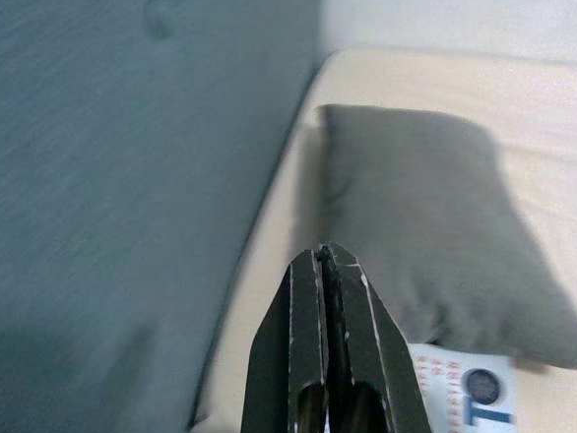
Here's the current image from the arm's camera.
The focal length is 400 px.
<question>In three-dimensional space, how far apart are pixel (162, 273) and pixel (536, 388) in mm? Number only.</question>
<answer>374</answer>
<question>What's the depth of pixel (473, 53) in this frame in mm? Number only.</question>
<answer>874</answer>
<question>pixel (51, 147) vs pixel (432, 340), which is further away</question>
<answer>pixel (432, 340)</answer>
<question>What's the range from the camera to pixel (162, 273) in mm? Number only.</question>
<answer>304</answer>
<question>Which of these is closer to the viewer: pixel (100, 356) or pixel (536, 388)?</question>
<answer>pixel (100, 356)</answer>
<question>Work out how far pixel (272, 317) is from the camera's viewpoint. (Unit: mm) Number only.</question>
<answer>80</answer>
